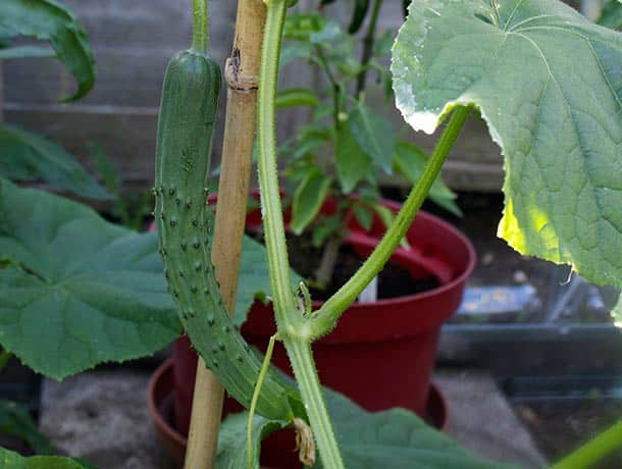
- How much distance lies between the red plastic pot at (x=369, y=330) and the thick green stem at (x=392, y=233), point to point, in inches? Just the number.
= 15.8
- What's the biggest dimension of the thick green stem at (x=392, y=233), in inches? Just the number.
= 5.6
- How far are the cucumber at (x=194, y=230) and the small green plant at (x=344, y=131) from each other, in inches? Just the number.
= 18.6
